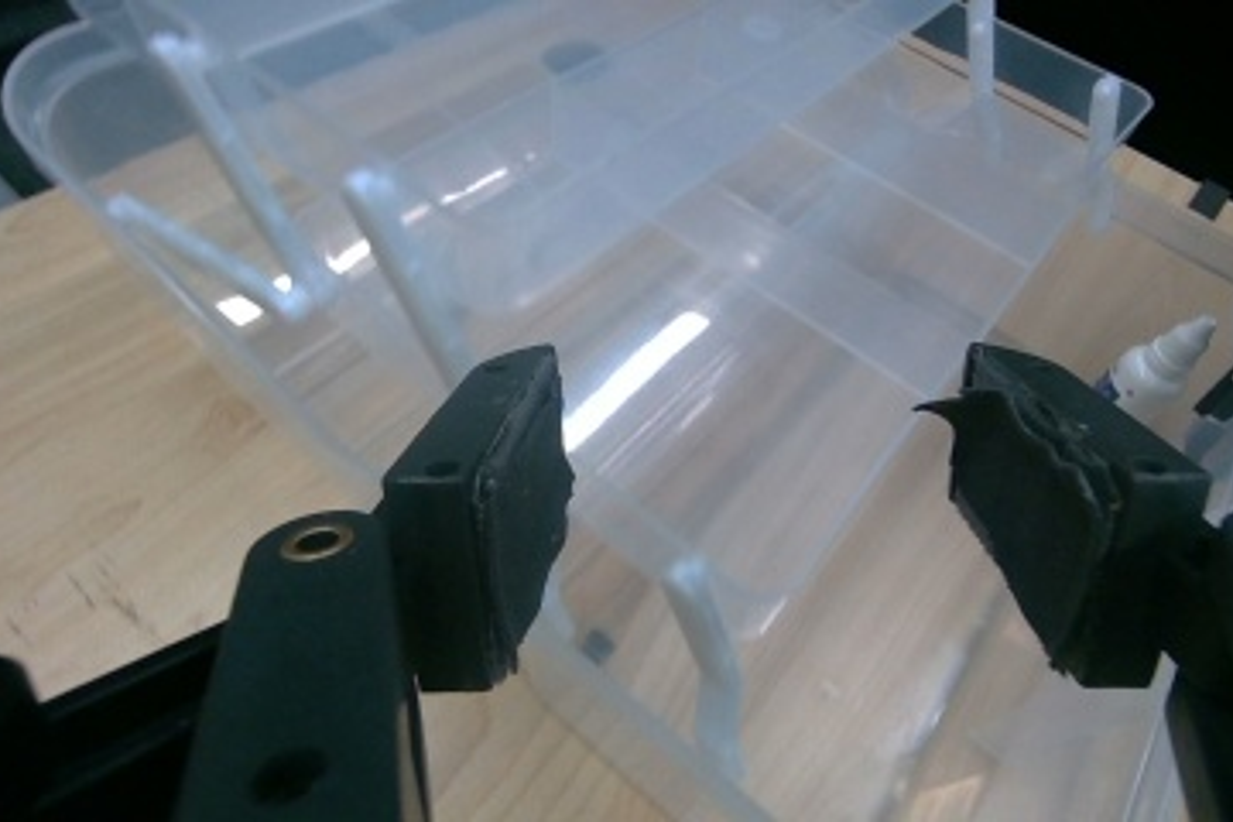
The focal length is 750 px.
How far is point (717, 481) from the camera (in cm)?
33.2
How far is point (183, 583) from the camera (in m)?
0.276
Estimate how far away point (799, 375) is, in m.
0.370
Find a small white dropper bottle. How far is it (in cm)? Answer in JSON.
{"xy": [1162, 361], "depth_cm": 33.3}
